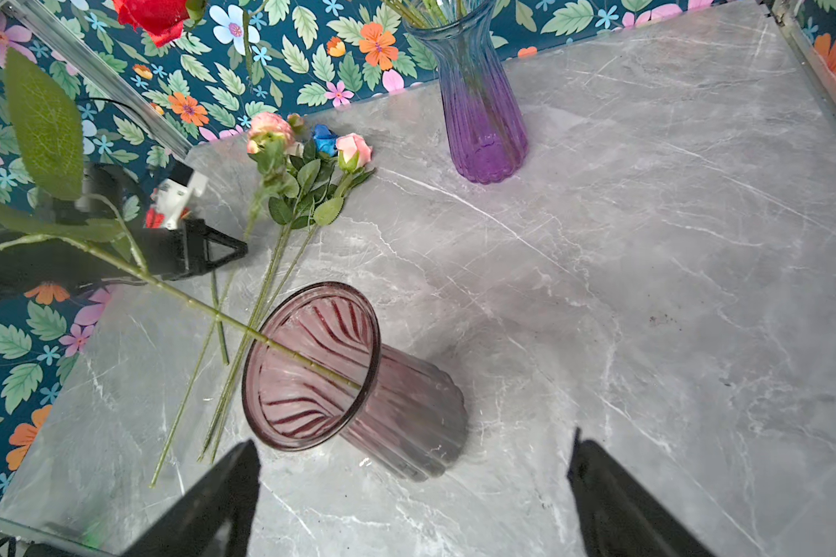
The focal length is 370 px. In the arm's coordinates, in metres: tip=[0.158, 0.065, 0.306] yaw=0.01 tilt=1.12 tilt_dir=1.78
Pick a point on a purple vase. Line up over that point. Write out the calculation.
Purple vase: pixel (485, 126)
Where the gripper would land: (542, 503)
Offset right in the image ≈ 0.017 m (as if seen from straight overhead; perspective puts the point's pixel left of the landing spot)
Offset up in the image ≈ 0.356 m
Image right, in the arm's axes = (cos(yaw), sin(yaw)) = (cos(0.01), sin(0.01)) = (1.000, 0.010)
Image up, in the arm's axes = (-sin(yaw), cos(yaw)) = (-0.010, 1.000)
Move = offset right · image right + offset up · image up = 0.017 · (1.000, 0.010) + 0.356 · (-0.010, 1.000) = (0.013, 0.356) m
Goal = tip + move = (0.158, 0.065) + (0.013, 0.356) = (0.171, 0.421) m
Distance to move = √(0.013² + 0.356²) = 0.356 m
Lined up before the move (within 0.02 m)? 0.356 ≥ 0.02, so no
